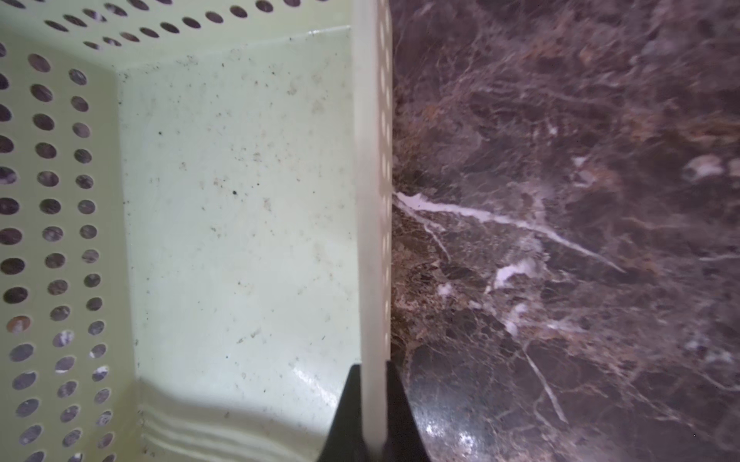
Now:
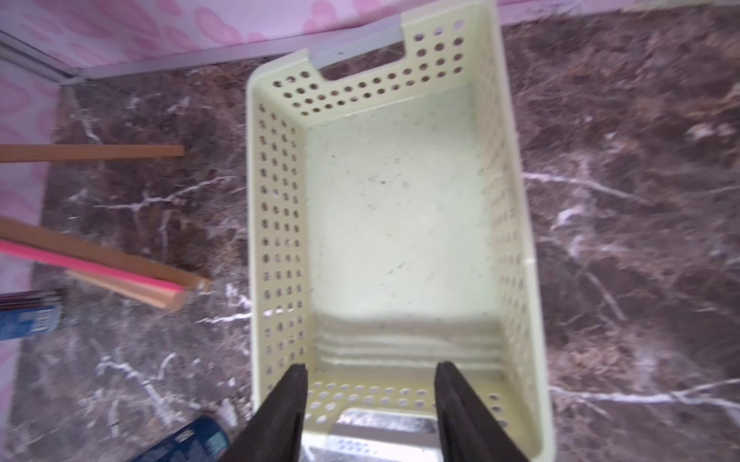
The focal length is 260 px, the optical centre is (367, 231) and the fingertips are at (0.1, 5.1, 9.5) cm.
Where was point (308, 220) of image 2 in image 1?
[128, 236]
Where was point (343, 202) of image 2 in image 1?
[175, 216]
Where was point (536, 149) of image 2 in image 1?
[475, 172]
